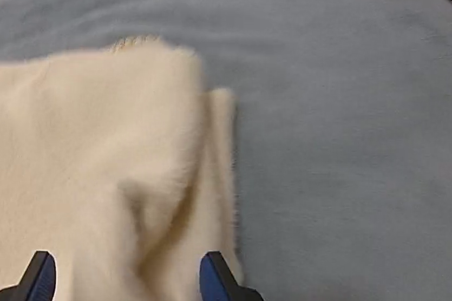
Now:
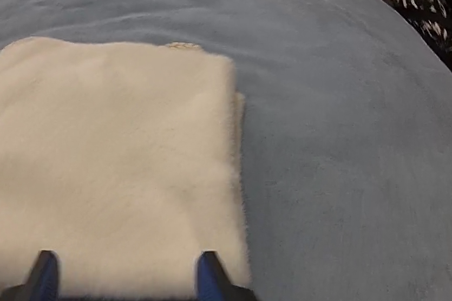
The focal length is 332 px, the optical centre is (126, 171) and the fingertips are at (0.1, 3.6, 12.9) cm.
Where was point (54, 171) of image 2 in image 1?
[0, 218]
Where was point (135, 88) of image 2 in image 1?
[74, 107]
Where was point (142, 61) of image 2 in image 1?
[83, 72]
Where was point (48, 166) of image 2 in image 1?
out of view
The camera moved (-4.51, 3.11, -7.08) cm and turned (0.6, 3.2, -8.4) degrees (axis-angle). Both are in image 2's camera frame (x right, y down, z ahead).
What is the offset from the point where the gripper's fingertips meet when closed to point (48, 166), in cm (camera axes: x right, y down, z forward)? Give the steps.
Match in image 1: out of view, so can't triangulate
Depth ≈ 27.7 cm
Right of the camera = (x - centre x) × depth / focal length = (48 - 126) × 27.7 / 332 = -6.5 cm
Down from the camera = (y - centre y) × depth / focal length = (166 - 171) × 27.7 / 332 = -0.4 cm
From the fingertips = (right, down, depth) - fingertips = (-6.5, -0.4, 27.7) - (0.1, 3.6, 12.9) = (-6.6, -4.0, 14.8) cm
If I closed now, would that point be between the fingertips? no
